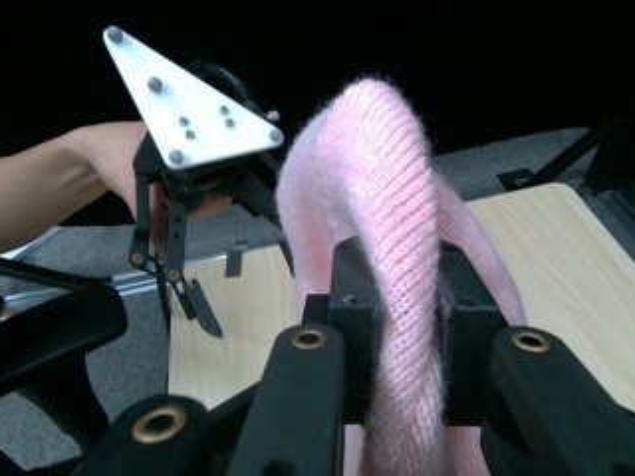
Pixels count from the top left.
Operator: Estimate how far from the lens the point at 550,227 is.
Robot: Around 58.2 centimeters
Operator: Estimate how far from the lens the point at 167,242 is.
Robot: Around 27.2 centimeters
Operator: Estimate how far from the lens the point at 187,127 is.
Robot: Around 23.1 centimeters
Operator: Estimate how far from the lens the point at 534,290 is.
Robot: Around 52.1 centimeters
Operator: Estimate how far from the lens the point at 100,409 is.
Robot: Around 66.4 centimeters
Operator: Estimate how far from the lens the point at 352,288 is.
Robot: Around 8.3 centimeters
